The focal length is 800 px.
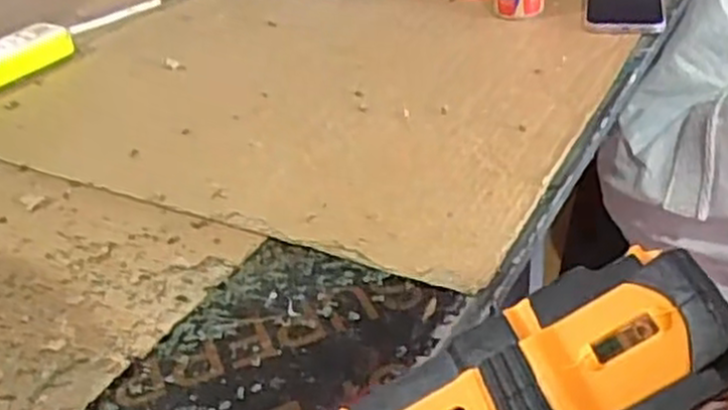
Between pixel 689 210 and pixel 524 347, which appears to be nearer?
pixel 524 347

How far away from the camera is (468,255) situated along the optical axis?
1.835ft

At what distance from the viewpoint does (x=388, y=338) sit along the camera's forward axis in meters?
0.510

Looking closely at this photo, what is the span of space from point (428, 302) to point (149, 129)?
36.6 cm

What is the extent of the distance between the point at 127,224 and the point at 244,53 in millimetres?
321

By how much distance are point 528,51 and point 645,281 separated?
0.663 m

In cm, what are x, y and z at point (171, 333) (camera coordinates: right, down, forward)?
(-12.7, 8.5, 53.8)

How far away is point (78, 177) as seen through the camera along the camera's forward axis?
0.708m

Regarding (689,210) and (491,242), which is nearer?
(491,242)

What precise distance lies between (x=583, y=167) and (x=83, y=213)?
0.407 meters

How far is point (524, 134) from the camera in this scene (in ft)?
2.241

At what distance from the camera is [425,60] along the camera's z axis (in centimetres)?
82.0

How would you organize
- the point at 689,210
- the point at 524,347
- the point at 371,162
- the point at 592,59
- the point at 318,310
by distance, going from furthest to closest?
1. the point at 689,210
2. the point at 592,59
3. the point at 371,162
4. the point at 318,310
5. the point at 524,347

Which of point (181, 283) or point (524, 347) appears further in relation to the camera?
point (181, 283)

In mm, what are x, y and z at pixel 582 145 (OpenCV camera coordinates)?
(178, -48, 650)

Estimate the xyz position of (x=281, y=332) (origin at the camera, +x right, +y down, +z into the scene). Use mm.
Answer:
(-54, 83, 525)

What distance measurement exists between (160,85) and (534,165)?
0.431 m

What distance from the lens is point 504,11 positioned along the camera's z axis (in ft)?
2.922

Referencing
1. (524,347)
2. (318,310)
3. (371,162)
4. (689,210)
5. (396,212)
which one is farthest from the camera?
(689,210)

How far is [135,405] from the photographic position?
49.2 cm

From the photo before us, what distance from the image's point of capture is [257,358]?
0.510m

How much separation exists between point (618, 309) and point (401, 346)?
32.2 cm

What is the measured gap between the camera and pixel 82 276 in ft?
1.949
